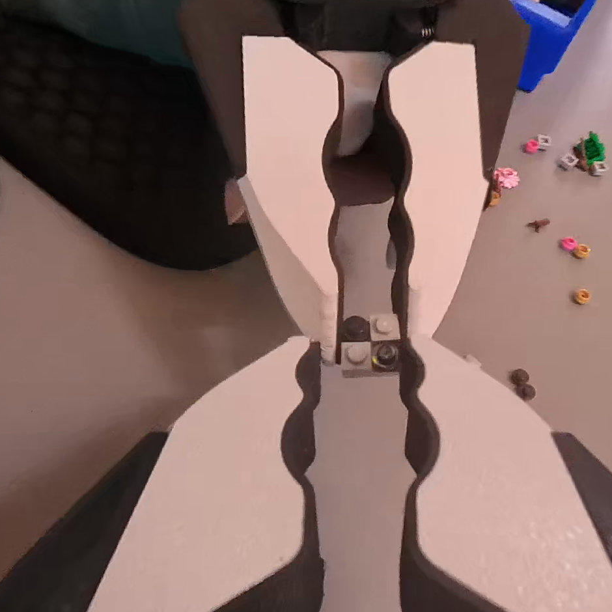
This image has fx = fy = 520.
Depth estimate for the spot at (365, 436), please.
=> 8.5 inches
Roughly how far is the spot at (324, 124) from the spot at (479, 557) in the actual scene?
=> 4.8 inches
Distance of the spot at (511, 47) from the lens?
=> 6.3 inches
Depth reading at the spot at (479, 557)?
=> 2.6 inches
